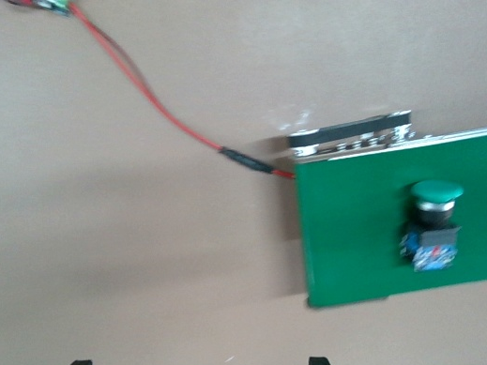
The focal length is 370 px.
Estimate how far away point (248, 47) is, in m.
0.351
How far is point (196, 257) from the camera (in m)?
0.423
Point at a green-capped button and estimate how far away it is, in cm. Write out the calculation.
Location: (434, 191)
Edges: (411, 191), (463, 191)
Size in the image = 463 - 411 = 52 px
Actual size ~ 4.5 cm
Distance from the camera = focal length * actual size / size in the image = 370 * 4.5 / 52 = 32.0 cm
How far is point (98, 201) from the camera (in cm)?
39.7
